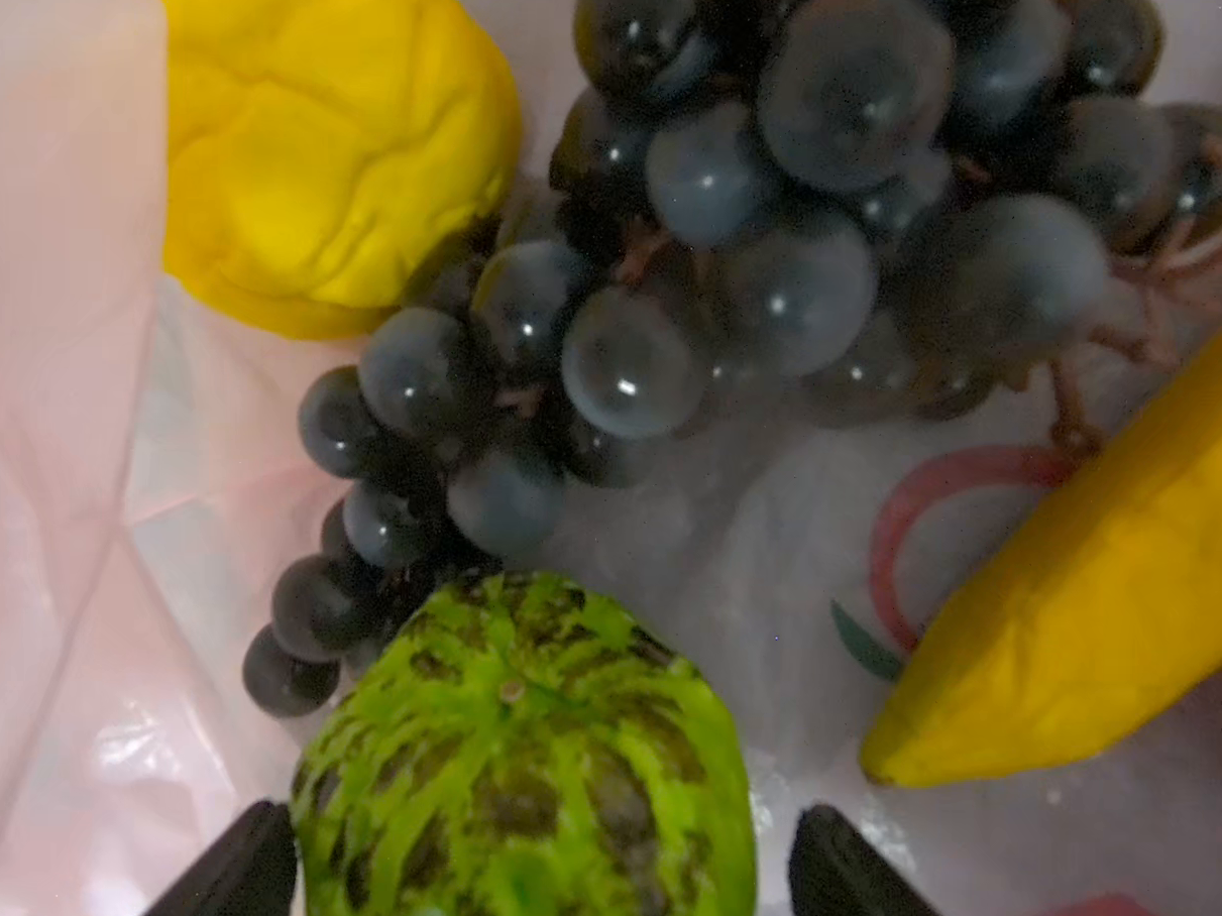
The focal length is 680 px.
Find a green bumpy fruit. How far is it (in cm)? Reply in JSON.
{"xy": [529, 890], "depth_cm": 6.9}
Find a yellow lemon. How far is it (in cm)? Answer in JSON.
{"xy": [340, 83], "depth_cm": 10.2}
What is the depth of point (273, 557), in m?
0.160
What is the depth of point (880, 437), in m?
0.126
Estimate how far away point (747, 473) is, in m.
0.132
